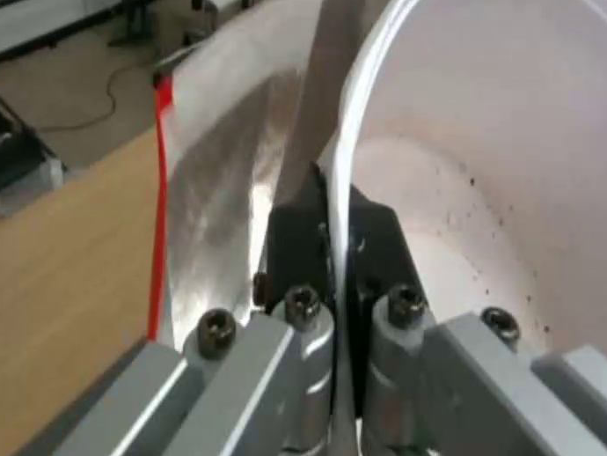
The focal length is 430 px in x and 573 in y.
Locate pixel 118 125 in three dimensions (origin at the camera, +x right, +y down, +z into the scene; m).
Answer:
(-0.940, -0.391, 2.109)

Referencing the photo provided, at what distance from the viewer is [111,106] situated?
2.21m

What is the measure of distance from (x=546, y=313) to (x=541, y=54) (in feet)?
0.34

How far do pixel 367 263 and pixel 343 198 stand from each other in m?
0.02

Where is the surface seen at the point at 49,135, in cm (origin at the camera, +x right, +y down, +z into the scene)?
(-124.9, -34.3, 202.5)

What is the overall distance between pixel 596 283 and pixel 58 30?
301.8cm

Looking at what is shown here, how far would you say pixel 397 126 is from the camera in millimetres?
220

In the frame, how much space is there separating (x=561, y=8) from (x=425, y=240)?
0.10 m

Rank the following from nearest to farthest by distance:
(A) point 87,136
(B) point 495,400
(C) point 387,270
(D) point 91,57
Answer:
(B) point 495,400 < (C) point 387,270 < (A) point 87,136 < (D) point 91,57

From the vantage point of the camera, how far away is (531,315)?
0.777 feet

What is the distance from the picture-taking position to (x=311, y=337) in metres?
0.10

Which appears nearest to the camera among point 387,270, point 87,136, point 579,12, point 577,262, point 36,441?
point 387,270

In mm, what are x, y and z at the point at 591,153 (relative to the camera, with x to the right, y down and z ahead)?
(145, -28, 219)

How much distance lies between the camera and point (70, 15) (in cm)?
257.4

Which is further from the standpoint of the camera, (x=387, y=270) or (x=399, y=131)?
(x=399, y=131)

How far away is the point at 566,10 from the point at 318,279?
0.16m

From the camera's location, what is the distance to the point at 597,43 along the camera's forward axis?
0.20 m

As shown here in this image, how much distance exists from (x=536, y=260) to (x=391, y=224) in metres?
0.16

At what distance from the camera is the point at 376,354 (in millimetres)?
98

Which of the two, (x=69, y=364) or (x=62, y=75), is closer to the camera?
(x=69, y=364)

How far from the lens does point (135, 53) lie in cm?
255.3

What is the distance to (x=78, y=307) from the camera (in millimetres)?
449

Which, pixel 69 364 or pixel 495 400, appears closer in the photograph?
pixel 495 400
